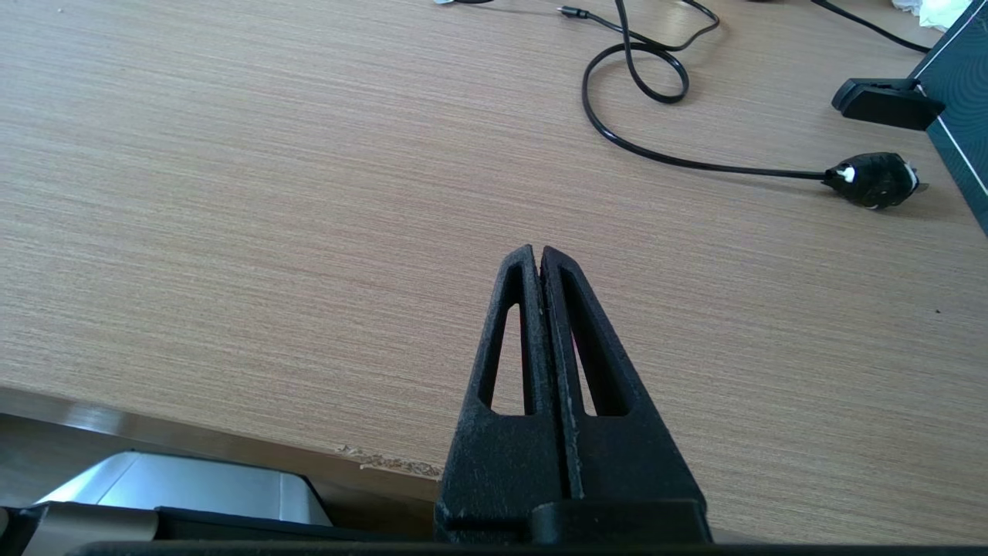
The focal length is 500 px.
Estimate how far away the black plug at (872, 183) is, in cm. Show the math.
Physical span: about 3.5 cm
Edges: (865, 153), (879, 209)
Span in the image = sqrt((879 - 865)^2 + (209 - 153)^2) = 58 px
Depth = focal length * physical span / span in the image = 500 * 3.5 / 58 = 30.2 cm
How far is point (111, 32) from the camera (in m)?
0.330
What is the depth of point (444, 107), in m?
0.320
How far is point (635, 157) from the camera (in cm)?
30.9
